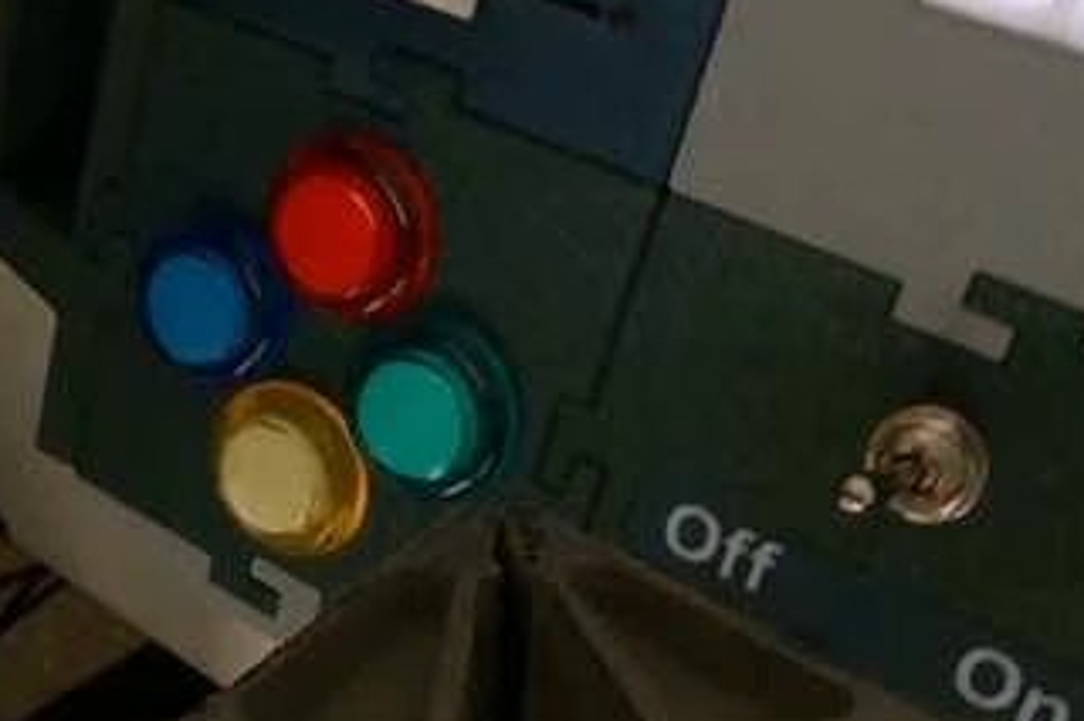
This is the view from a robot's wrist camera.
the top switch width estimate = 1.7 centimeters
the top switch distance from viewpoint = 20.3 centimeters
